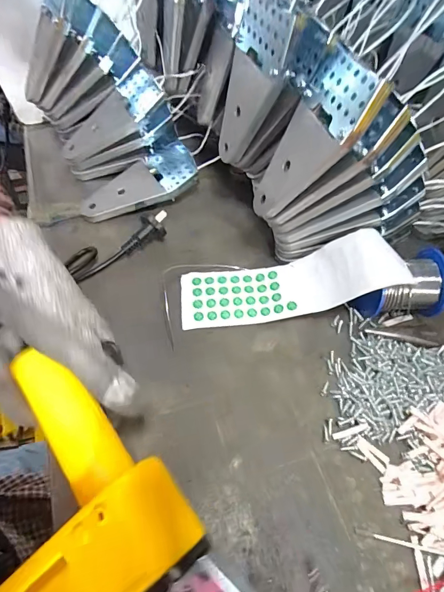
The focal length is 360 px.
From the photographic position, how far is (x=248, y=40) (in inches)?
11.81

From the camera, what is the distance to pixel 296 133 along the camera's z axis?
0.969 feet

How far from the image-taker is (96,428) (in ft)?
0.67

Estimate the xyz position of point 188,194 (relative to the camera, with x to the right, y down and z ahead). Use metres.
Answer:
(-0.040, -0.123, 0.433)

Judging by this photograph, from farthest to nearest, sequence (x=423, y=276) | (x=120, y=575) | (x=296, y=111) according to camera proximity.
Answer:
(x=423, y=276), (x=296, y=111), (x=120, y=575)

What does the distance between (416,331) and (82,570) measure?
30.8cm

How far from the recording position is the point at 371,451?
0.28m

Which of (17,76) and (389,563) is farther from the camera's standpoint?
(17,76)

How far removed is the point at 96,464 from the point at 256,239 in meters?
0.29

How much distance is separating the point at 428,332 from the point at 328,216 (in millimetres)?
140

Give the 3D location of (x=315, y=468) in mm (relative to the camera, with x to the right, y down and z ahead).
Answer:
(74, 136, 281)

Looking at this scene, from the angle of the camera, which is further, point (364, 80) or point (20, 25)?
point (20, 25)

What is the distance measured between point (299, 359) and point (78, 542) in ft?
0.72

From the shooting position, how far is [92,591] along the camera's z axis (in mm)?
169

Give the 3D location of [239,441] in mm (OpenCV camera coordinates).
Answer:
(15, 120, 295)

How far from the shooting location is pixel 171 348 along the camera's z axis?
1.095 feet

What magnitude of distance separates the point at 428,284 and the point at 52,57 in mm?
464

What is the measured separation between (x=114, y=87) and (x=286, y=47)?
9.82 inches

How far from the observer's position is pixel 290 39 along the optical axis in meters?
0.27

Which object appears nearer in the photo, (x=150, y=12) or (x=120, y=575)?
(x=120, y=575)

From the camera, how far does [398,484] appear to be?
27.1 centimetres

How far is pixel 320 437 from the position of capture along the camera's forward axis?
29.3 centimetres

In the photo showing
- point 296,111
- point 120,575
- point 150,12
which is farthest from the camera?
point 150,12
